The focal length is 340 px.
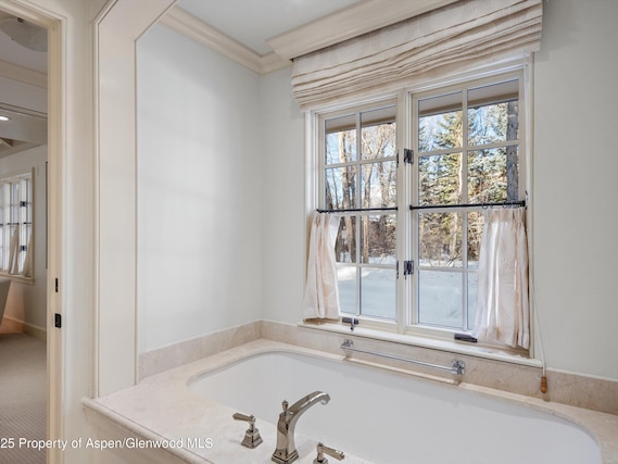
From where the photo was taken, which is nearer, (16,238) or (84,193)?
(84,193)

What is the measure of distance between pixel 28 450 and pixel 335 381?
1.97 metres

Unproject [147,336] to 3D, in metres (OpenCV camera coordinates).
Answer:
(-0.86, 0.56, 1.88)

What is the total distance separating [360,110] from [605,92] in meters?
1.27

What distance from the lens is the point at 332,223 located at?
230 cm

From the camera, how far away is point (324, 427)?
206 cm

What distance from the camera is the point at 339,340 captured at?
85.0 inches

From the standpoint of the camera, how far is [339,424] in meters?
2.02

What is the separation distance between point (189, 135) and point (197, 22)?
65cm

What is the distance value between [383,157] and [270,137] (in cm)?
86

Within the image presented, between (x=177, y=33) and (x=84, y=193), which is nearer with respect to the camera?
(x=84, y=193)

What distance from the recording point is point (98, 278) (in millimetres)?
1583

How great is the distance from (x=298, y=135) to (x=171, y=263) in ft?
3.86

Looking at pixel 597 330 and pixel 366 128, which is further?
pixel 366 128

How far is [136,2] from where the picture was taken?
1497mm

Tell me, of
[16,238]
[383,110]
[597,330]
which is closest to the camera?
[597,330]

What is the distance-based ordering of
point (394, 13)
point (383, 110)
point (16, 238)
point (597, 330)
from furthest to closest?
point (16, 238) → point (383, 110) → point (394, 13) → point (597, 330)

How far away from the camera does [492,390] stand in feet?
5.27

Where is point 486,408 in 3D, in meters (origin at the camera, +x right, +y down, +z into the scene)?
(0.84, 0.83, 1.59)

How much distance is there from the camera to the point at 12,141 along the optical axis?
4.59 metres

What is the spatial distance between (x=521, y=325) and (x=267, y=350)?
1503 mm

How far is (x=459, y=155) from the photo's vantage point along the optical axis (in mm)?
1903

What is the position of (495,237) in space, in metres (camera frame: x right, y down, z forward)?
(0.93, 0.03, 1.68)
